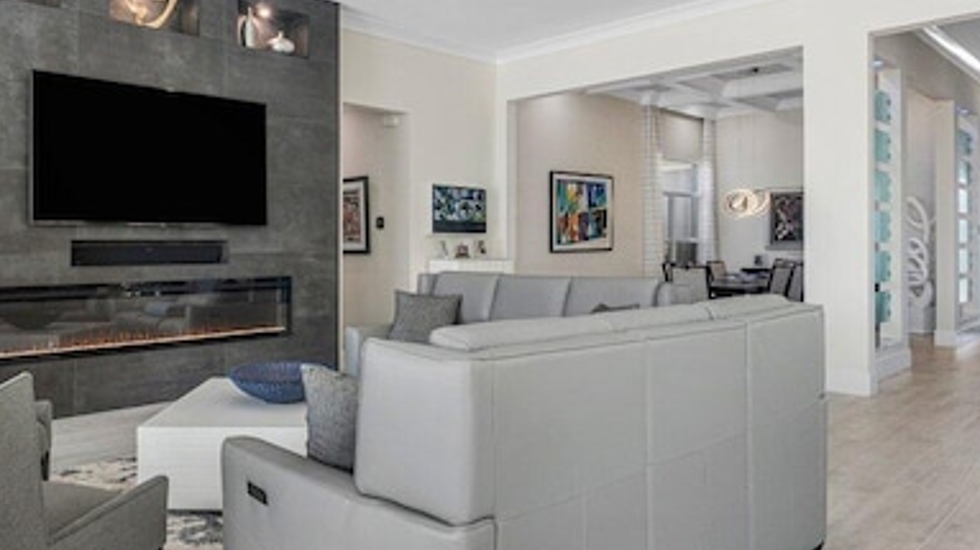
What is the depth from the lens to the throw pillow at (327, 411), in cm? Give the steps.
Opposite edges: (331, 368), (331, 467)
Actual span across the line of sight: about 25.4 cm
Span in pixels = 467 - 368 = 99 px
Focal length: about 760 px
Distance = focal length * actual span / span in pixels = 760 * 25.4 / 99 = 195.0 cm
